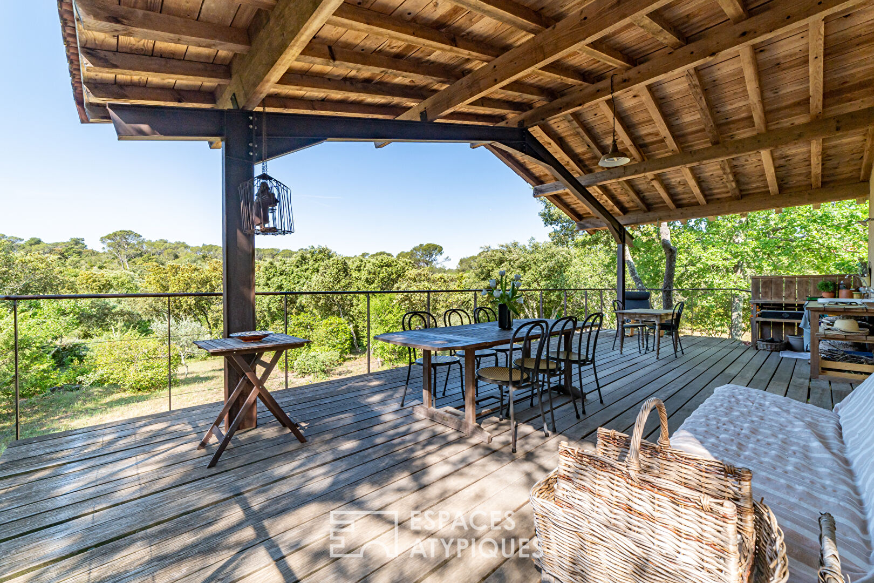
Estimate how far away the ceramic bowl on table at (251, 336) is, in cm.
256.8
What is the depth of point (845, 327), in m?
3.777
